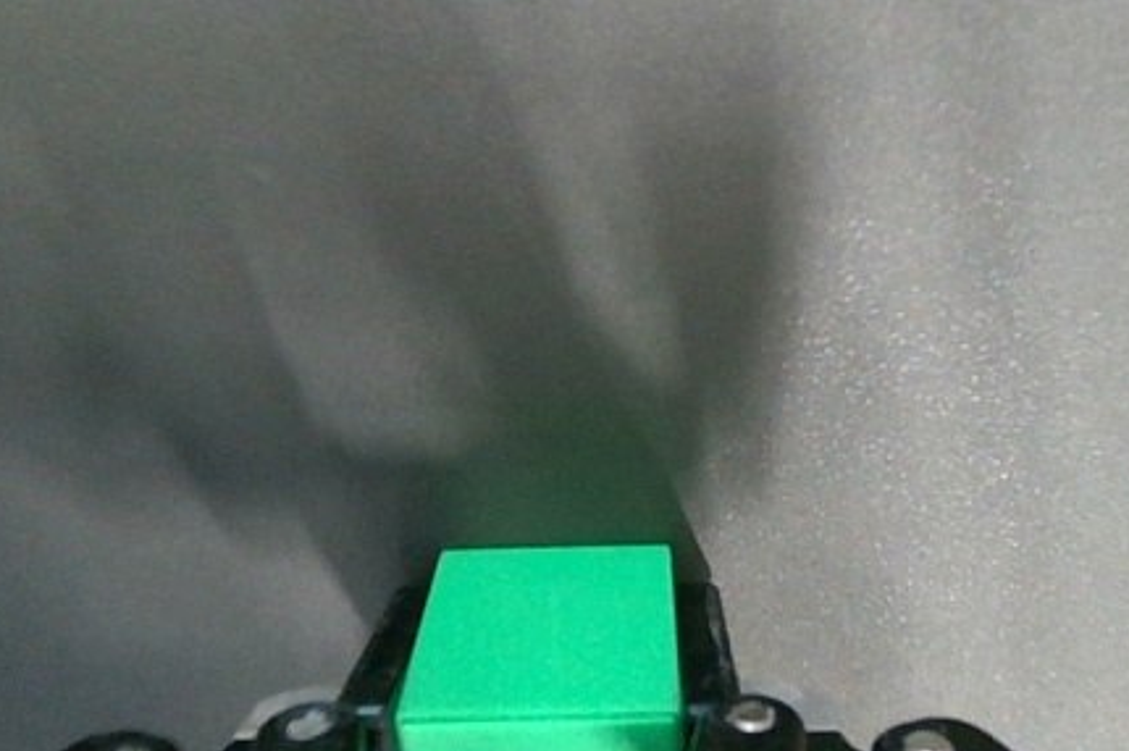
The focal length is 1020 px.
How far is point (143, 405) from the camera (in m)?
0.145
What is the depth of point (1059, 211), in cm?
13.3
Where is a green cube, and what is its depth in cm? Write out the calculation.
Pixel: (542, 705)
Edges: (400, 735), (681, 729)
Span in pixels = √((681 − 400)² + (735 − 729)²) = 281 px
Real span ≈ 3.4 cm
Depth = focal length × real span / span in pixels = 1020 × 3.4 / 281 = 12.3 cm
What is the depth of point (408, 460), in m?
0.149
